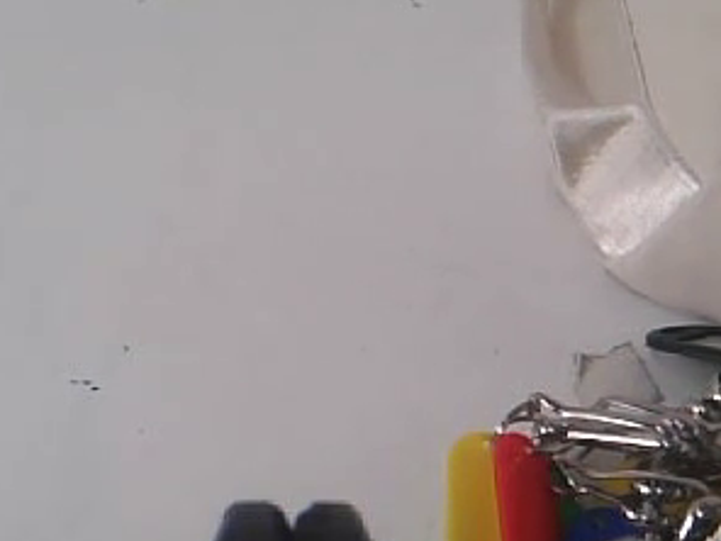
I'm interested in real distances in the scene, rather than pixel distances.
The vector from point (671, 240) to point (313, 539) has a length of 24.1 centimeters.
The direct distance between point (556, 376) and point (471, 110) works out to 12.6 centimeters.
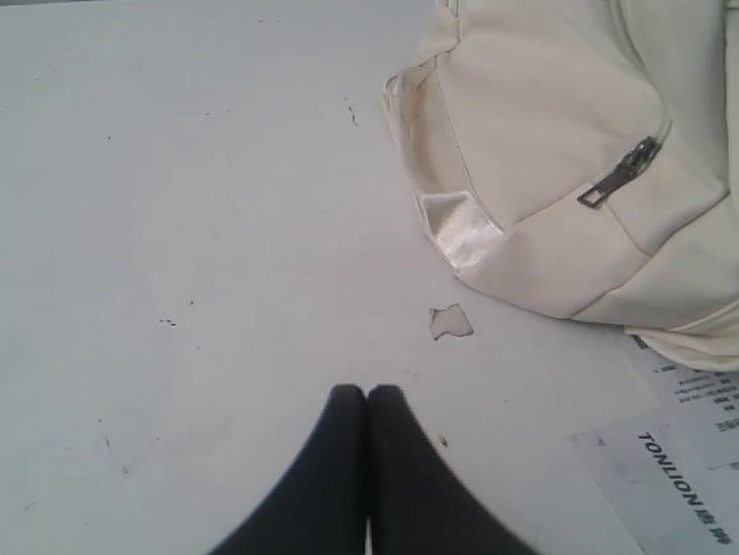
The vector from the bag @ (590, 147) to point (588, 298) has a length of 7.5 centimeters.
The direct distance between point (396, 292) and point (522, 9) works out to 18.4 centimeters.
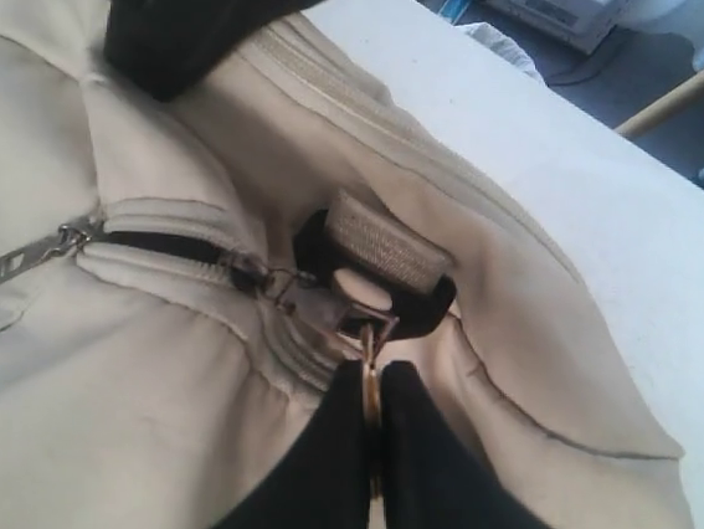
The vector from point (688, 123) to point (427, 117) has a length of 277.3 centimeters.
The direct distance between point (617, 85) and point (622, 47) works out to 33.0 centimeters.
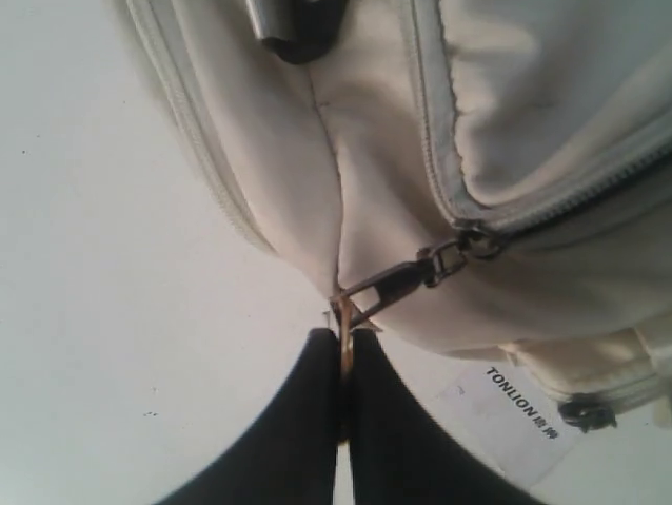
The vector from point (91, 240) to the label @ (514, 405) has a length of 29.3 centimeters.
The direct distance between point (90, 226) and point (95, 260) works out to 2.5 centimeters.
